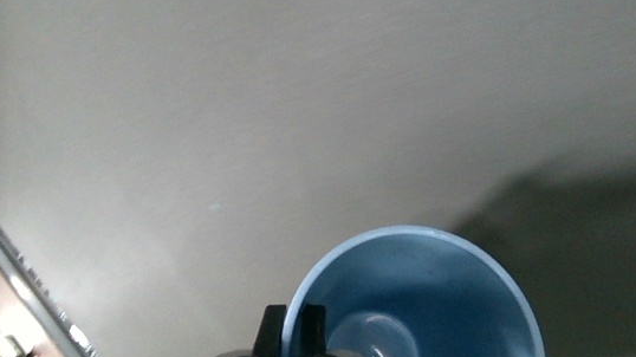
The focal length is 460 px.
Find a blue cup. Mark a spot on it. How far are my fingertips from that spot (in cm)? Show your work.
Where the fingertips would meet: at (296, 352), depth ≈ 16.4 cm
Blue cup: at (409, 294), depth ≈ 19.2 cm
Ahead = object depth - fingertip depth = 19.2 - 16.4 = 2.8 cm
Right of the fingertips ≈ 4.6 cm
Down from the fingertips ≈ -1.4 cm
Total distance = √(ahead² + right² + down²) = √(2.8² + 4.6² + (-1.4)²) = 5.6 cm
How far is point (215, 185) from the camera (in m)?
0.322
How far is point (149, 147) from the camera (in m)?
0.361
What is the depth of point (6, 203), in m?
0.852
